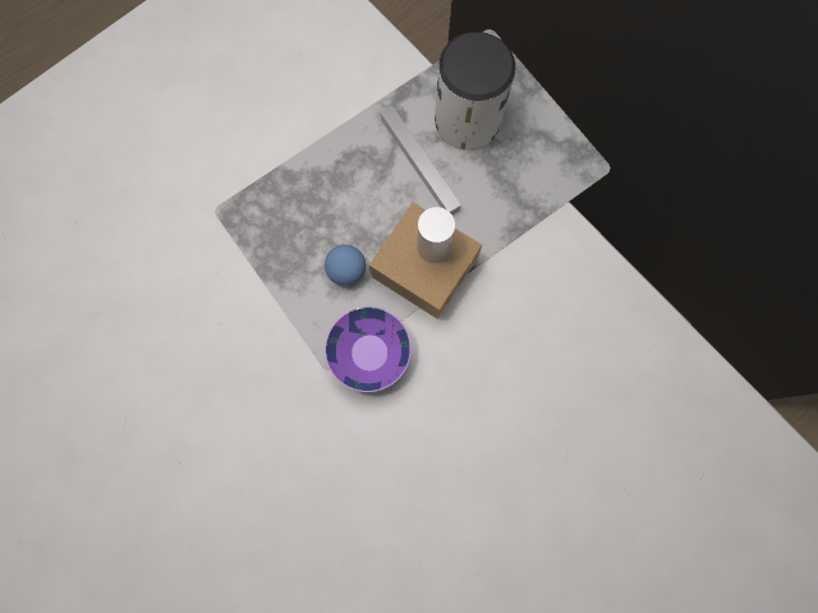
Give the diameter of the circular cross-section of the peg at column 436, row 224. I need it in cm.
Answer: 3.3
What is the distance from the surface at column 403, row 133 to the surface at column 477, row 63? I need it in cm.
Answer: 12.0
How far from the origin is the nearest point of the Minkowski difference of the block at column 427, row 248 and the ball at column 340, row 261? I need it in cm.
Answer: 0.6
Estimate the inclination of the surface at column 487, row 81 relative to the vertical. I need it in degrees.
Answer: 90
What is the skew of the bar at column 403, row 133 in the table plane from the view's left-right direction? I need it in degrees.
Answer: 58
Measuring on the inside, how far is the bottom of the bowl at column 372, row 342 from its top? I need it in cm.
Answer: 2.8
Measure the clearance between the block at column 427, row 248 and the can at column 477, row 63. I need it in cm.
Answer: 9.4
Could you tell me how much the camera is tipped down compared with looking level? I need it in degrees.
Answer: 77
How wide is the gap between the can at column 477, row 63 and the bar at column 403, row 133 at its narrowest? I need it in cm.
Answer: 2.9
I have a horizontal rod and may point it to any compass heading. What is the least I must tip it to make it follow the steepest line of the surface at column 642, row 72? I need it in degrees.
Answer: 90
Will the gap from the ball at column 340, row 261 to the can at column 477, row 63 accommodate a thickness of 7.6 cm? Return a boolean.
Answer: True
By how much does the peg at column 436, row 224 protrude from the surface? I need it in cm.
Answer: 6.6
